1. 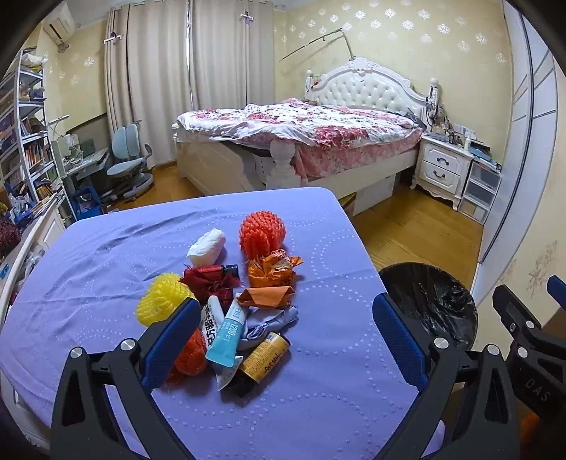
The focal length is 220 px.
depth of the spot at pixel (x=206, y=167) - 150 cm
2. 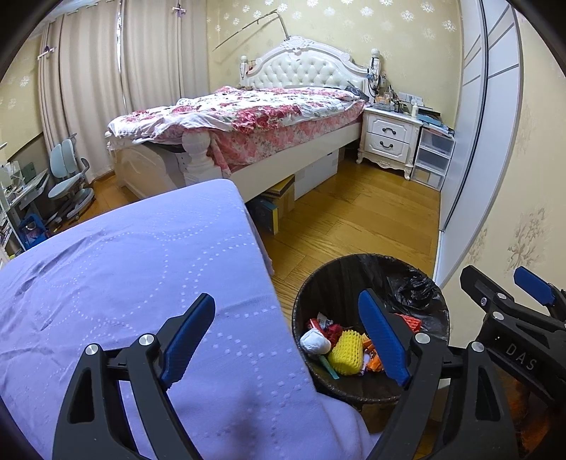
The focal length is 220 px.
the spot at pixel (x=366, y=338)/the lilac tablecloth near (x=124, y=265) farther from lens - the spot at pixel (x=366, y=338)
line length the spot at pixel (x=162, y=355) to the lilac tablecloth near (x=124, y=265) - 22 cm
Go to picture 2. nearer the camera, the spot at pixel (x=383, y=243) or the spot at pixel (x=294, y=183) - the spot at pixel (x=383, y=243)
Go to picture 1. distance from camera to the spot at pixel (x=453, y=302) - 37 cm
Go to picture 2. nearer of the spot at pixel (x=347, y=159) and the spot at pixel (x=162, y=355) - the spot at pixel (x=162, y=355)
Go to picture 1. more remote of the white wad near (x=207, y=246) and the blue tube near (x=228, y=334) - the white wad
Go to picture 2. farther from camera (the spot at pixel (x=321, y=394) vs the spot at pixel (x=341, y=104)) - the spot at pixel (x=341, y=104)
